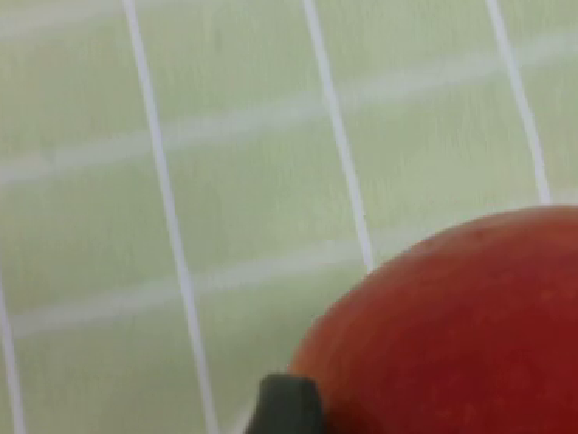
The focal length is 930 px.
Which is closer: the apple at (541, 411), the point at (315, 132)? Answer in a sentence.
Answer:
Between the apple at (541, 411) and the point at (315, 132), the one more in the foreground is the apple at (541, 411).
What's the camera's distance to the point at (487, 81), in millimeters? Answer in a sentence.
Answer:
The camera is separated from the point at (487, 81) by 259 mm.
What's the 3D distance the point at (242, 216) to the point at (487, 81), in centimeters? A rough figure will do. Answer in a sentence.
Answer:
From the point at (242, 216) to the point at (487, 81) it is 8 cm.
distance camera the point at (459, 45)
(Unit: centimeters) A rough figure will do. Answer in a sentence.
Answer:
The point at (459, 45) sits 26 cm from the camera.
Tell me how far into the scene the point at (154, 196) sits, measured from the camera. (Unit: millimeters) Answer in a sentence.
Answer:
The point at (154, 196) lies at roughly 253 mm from the camera.
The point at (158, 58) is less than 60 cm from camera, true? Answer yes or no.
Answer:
yes
